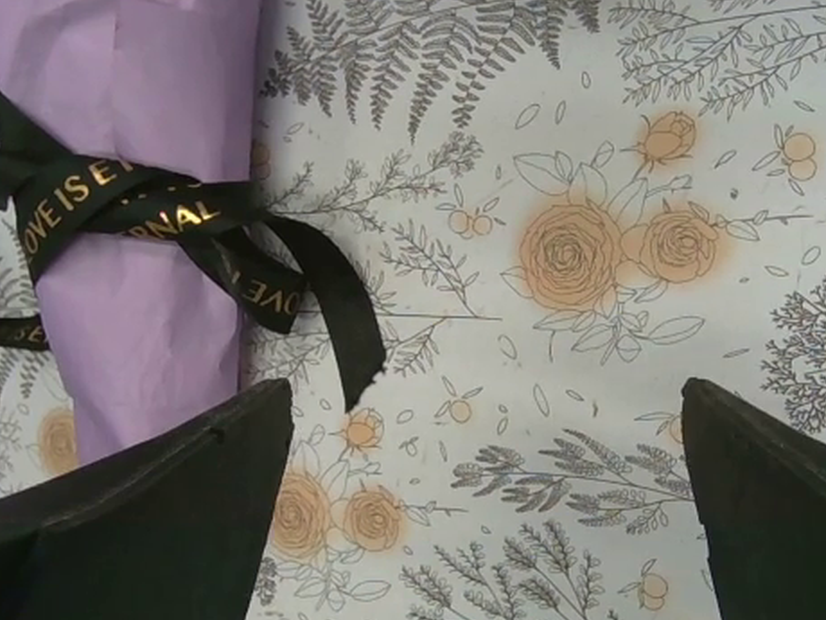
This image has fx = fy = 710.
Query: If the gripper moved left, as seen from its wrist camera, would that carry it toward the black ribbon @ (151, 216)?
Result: yes
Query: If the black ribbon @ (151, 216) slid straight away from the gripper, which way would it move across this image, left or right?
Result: left
